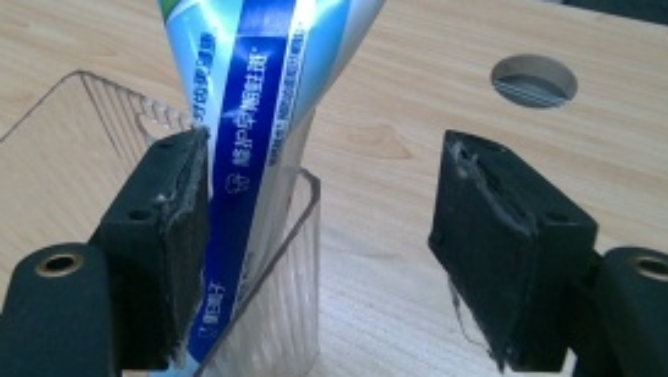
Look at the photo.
Query: Please tell me the depth of pixel (475, 253) as seen from the camera.
A: 9.0 cm
B: 12.9 cm
C: 6.3 cm
D: 4.4 cm
Result: A
Query: Find the distance between pixel (387, 94) and the camera.
A: 23.7 cm
B: 16.8 cm
C: 11.9 cm
D: 33.4 cm
Result: D
Query: i need the depth for pixel (603, 192)
A: 28.6 cm
B: 117.5 cm
C: 14.1 cm
D: 57.9 cm
Result: A
Query: What depth does the camera see pixel (138, 130) at?
A: 8.8 cm
B: 19.1 cm
C: 4.1 cm
D: 1.9 cm
Result: B
Query: In this photo, does pixel (214, 47) lie less than 4 cm from the point the shot was taken from?
A: Yes
B: No
Result: B
